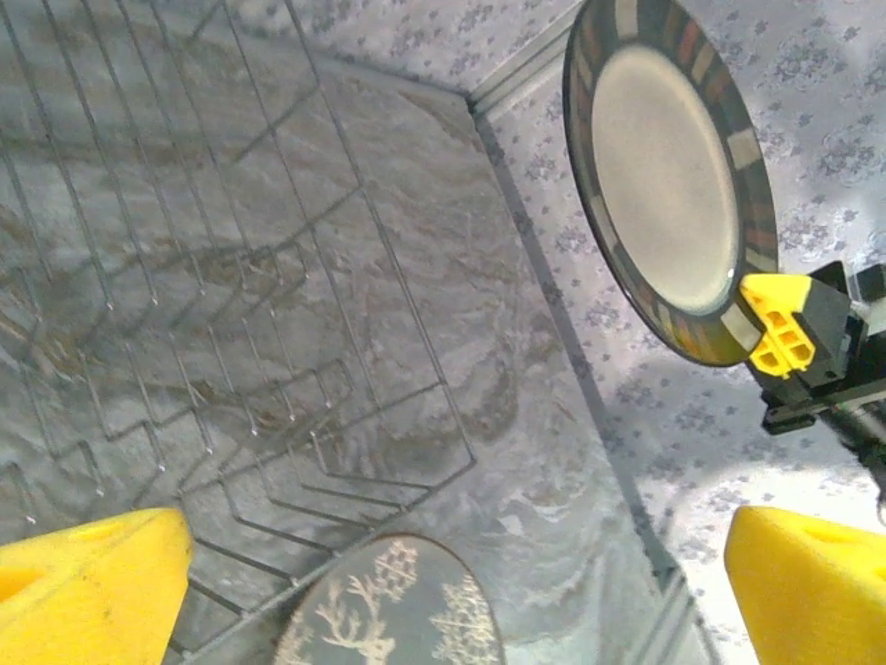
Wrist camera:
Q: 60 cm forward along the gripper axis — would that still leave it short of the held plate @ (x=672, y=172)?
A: No.
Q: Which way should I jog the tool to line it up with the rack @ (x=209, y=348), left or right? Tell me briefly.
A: left
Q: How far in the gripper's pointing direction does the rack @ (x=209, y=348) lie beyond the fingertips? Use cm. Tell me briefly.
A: Still 26.1 cm.
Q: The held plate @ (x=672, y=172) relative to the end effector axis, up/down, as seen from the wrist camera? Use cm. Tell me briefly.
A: Target offset 1.7 cm up.
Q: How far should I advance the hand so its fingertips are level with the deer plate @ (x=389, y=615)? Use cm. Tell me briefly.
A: Around 19.9 cm to go.
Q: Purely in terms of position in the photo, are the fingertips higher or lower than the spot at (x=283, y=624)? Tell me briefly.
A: In the photo, the fingertips appear higher than the spot at (x=283, y=624).
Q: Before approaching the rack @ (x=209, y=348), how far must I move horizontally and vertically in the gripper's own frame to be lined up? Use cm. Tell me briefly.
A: Go 17.0 cm left and 9.8 cm down.
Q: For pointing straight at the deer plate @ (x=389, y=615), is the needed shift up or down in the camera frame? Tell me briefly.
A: Move the hand down.
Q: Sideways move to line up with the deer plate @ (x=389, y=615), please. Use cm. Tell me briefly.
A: Looks like 4.8 cm left.
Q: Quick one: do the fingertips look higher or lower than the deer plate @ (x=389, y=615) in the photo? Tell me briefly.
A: In the photo, the fingertips appear higher than the deer plate @ (x=389, y=615).
